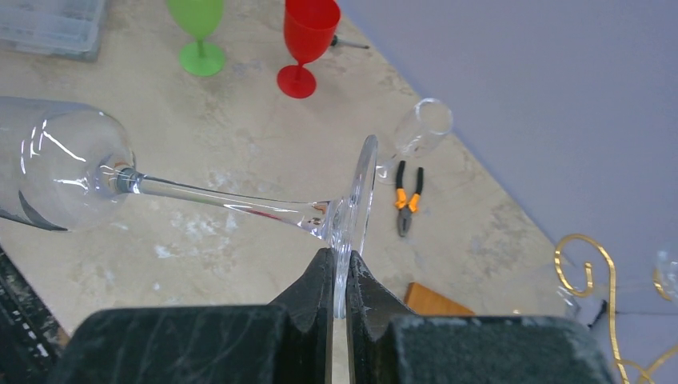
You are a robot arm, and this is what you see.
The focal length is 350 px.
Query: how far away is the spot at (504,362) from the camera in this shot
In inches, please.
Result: approx. 1.2 in
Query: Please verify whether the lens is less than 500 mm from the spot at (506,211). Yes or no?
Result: no
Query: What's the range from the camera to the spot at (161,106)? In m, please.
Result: approx. 0.562 m
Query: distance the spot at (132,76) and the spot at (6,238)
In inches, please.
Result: approx. 11.5 in
